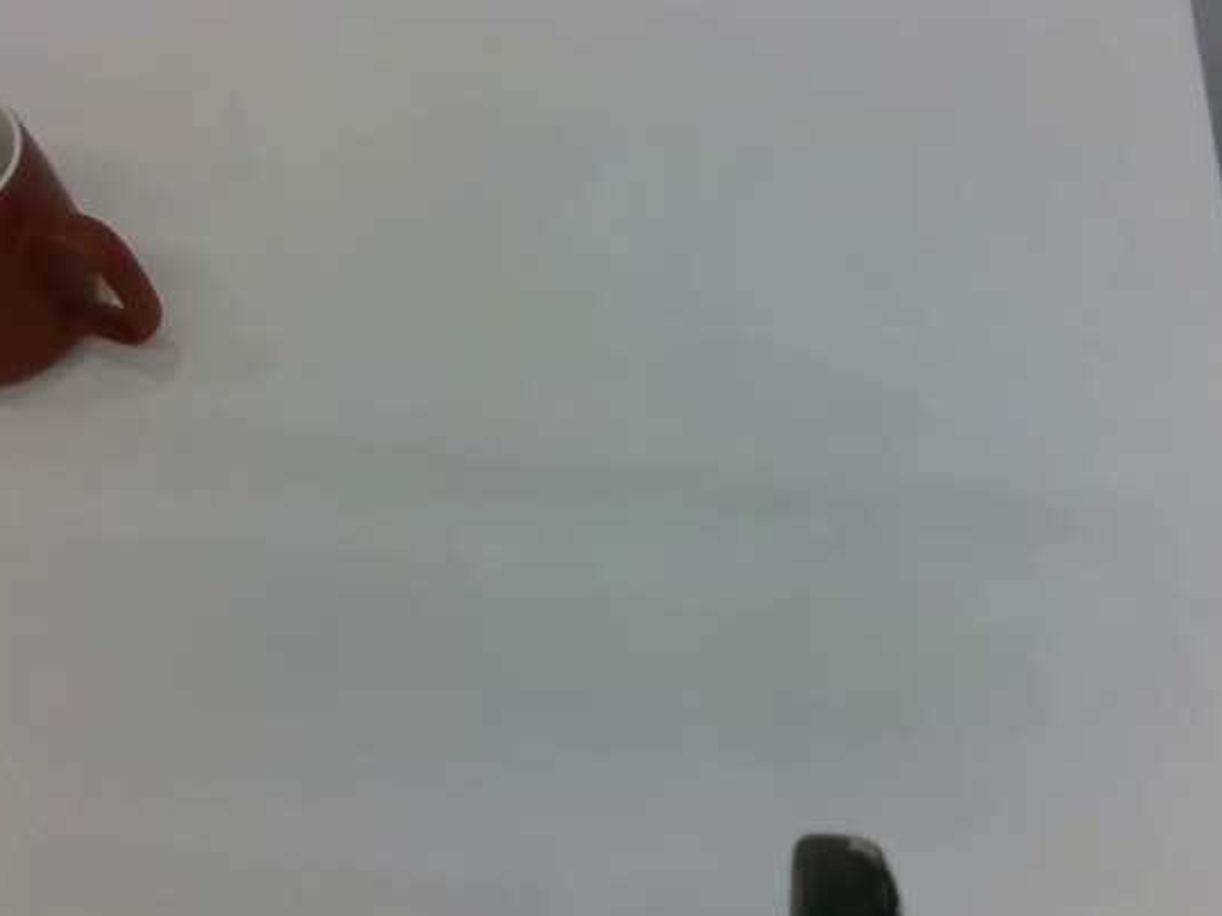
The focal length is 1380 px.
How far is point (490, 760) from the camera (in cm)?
48.2
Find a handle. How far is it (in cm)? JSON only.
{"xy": [125, 323], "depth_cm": 55.1}
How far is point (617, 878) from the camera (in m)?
0.46
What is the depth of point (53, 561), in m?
0.52
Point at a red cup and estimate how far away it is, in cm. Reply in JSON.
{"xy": [5, 266], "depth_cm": 50.3}
